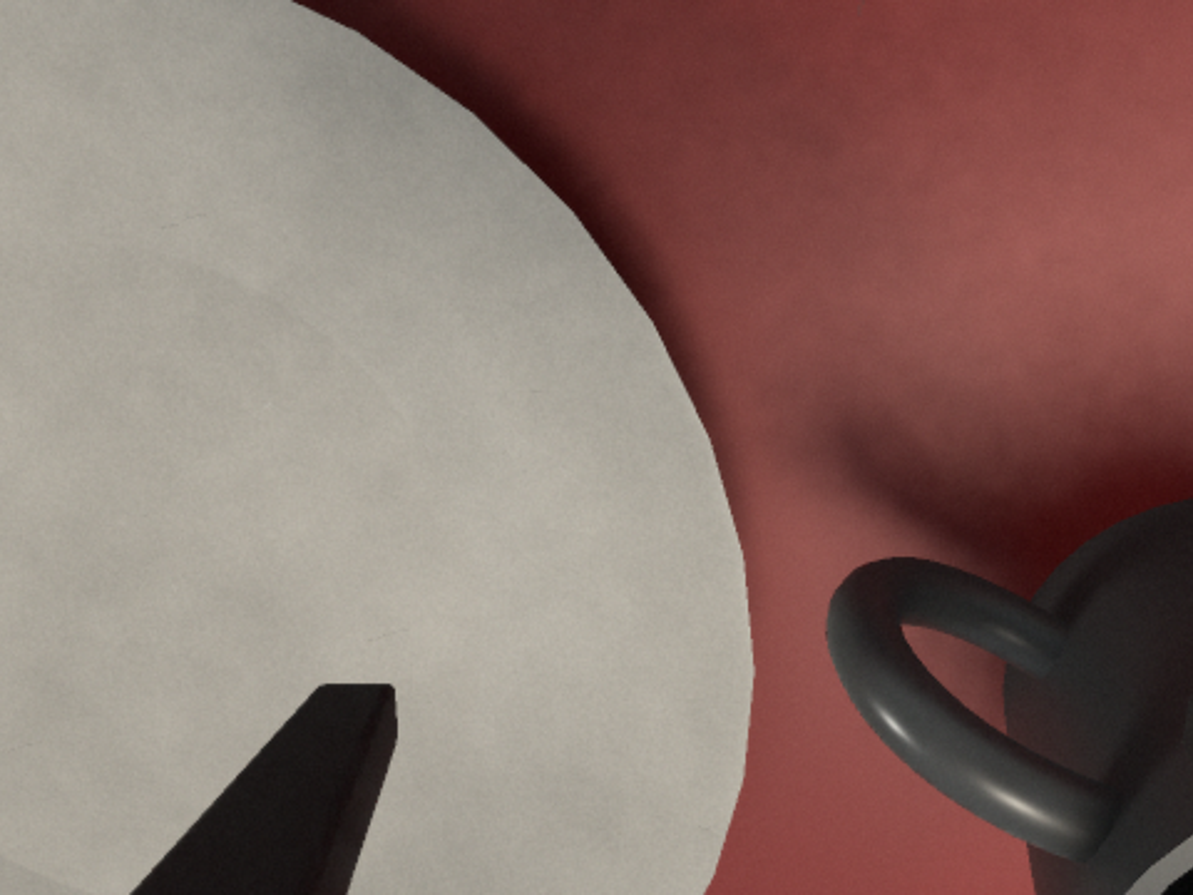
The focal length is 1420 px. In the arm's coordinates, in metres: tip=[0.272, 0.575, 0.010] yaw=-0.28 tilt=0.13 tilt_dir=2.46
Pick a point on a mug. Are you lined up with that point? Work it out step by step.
Mug: at (1137, 672)
Going straight down, the gripper lands at: (828, 391)
Gap right in the picture ~ 0.043 m
Gap up in the picture ~ -0.023 m
Picture right, in the arm's axes = (cos(yaw), sin(yaw)) = (cos(-0.28), sin(-0.28)) = (0.961, -0.276)
Picture up, in the arm's axes = (-sin(yaw), cos(yaw)) = (0.276, 0.961)
Move = gap right * picture right + gap up * picture up = 0.043 * (0.961, -0.276) + (-0.023) * (0.276, 0.961) = (0.035, -0.034) m
New position = tip + move = (0.272, 0.575) + (0.035, -0.034) = (0.307, 0.541) m
Distance to move = sqrt(0.035**2 + (-0.034)**2) = 0.049 m
Lined up (within 0.02 m)? 0.049 >= 0.02, so no
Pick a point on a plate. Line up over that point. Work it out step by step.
Plate: at (279, 468)
Going straight down, the gripper lands at: (828, 391)
Gap right in the picture ~ -0.091 m
Gap up in the picture ~ -0.017 m
Picture right, in the arm's axes = (cos(yaw), sin(yaw)) = (cos(-0.28), sin(-0.28)) = (0.961, -0.276)
Picture up, in the arm's axes = (-sin(yaw), cos(yaw)) = (0.276, 0.961)
Move = gap right * picture right + gap up * picture up = -0.091 * (0.961, -0.276) + (-0.017) * (0.276, 0.961) = (-0.092, 0.009) m
New position = tip + move = (0.272, 0.575) + (-0.092, 0.009) = (0.180, 0.584) m
Distance to move = sqrt((-0.092)**2 + 0.009**2) = 0.092 m
Lined up already (within 0.02 m)? 0.092 >= 0.02, so no
